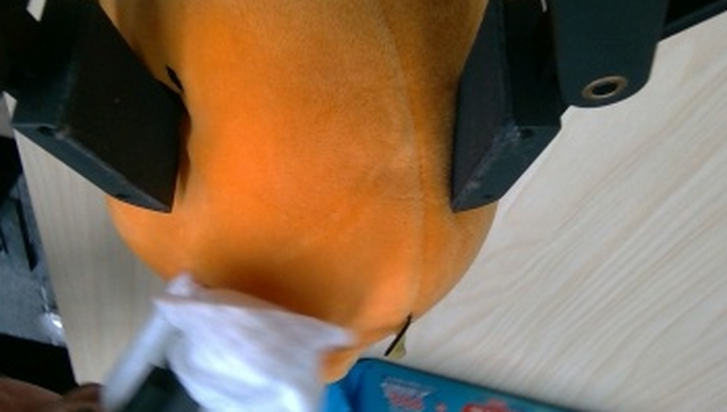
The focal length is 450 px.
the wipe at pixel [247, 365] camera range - 0.087 meters
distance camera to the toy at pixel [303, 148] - 0.082 meters
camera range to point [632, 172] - 0.192 meters
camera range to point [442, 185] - 0.092 meters
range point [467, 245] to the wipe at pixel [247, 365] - 0.053 meters
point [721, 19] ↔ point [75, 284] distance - 0.340 meters
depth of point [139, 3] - 0.079 meters
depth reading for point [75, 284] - 0.273 meters
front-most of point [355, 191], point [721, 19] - point [355, 191]
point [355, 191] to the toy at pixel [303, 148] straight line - 0.013 meters
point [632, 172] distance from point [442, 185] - 0.140 meters
